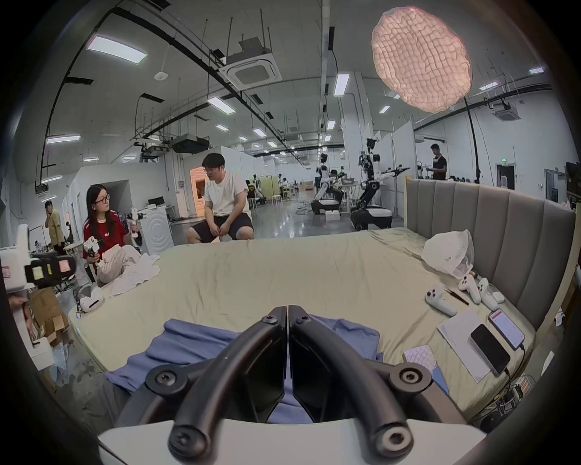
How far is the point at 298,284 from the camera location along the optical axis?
24.76 inches

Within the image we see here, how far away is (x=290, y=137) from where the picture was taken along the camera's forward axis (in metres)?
7.06

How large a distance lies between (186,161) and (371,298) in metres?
8.56

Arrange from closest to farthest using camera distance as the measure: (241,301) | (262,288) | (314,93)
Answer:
1. (241,301)
2. (262,288)
3. (314,93)

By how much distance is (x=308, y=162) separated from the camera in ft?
22.55

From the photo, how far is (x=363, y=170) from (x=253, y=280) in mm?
2652

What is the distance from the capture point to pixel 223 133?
6.49m

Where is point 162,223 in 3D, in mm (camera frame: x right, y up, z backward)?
(-2130, 161, -2333)

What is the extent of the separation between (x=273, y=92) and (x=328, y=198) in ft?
16.15

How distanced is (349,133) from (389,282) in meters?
6.08

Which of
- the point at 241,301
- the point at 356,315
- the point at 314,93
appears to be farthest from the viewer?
the point at 314,93

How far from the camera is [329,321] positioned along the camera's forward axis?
42.9cm

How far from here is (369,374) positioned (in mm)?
44

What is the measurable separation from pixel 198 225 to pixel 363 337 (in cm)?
168.9

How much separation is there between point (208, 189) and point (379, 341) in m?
1.71

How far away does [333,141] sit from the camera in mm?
6655

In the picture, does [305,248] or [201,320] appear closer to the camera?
[201,320]

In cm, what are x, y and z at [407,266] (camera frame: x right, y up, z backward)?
(49.9, -14.2, -61.7)

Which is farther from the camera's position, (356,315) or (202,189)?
(202,189)

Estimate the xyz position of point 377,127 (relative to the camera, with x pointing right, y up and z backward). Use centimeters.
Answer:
(364.8, 443.2, -577.3)

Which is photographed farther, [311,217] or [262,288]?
[311,217]

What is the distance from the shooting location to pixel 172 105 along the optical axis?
3.79 m

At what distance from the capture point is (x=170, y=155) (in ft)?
19.18
